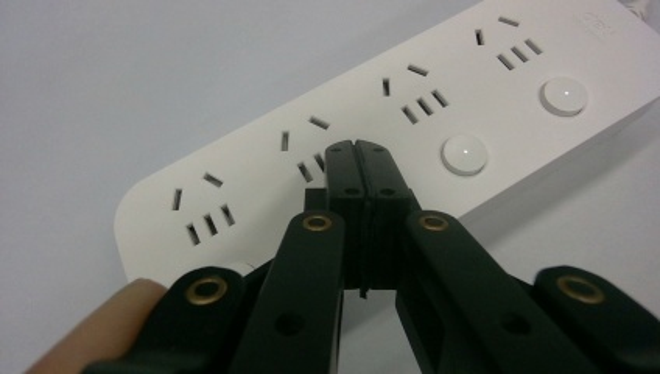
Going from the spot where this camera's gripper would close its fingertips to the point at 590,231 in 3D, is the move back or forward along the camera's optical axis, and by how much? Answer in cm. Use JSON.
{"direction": "forward", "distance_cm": 1.8}

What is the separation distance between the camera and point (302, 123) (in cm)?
12.4

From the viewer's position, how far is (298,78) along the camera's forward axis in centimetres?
16.9

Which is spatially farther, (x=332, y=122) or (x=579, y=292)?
(x=332, y=122)

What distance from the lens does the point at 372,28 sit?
0.580ft

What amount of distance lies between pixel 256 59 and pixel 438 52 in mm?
93

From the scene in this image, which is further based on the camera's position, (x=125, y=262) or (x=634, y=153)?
(x=634, y=153)

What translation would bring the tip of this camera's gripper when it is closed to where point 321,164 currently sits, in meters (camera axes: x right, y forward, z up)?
(-0.013, 0.006, 0.010)

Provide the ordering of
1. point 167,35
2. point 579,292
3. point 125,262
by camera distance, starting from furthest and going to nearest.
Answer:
point 167,35
point 125,262
point 579,292

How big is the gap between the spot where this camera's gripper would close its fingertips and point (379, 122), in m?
0.03

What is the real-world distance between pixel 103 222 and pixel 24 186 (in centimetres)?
5.0

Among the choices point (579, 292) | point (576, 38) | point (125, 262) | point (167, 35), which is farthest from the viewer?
point (167, 35)

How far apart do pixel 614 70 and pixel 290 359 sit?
14.8 cm

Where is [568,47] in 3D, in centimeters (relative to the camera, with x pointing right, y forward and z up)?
(9.1, 12.8, 5.3)

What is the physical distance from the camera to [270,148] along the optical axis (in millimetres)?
120

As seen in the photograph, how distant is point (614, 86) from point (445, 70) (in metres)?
0.06

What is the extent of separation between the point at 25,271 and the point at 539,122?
21.5 cm

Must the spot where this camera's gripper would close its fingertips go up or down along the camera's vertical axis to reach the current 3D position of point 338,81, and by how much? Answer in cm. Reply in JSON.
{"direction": "up", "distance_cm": 4.3}

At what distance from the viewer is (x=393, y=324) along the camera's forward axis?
0.407 feet

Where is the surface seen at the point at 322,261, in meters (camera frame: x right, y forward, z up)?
(-0.001, 0.066, -0.014)

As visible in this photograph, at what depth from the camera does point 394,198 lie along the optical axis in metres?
0.08

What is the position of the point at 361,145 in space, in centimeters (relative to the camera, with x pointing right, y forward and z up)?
(1.0, 10.7, 1.3)

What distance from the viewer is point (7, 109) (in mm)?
180

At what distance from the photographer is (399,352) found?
12.1 cm

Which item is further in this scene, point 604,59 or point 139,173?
point 139,173

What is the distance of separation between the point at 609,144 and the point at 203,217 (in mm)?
166

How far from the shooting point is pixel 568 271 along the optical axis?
0.212 ft
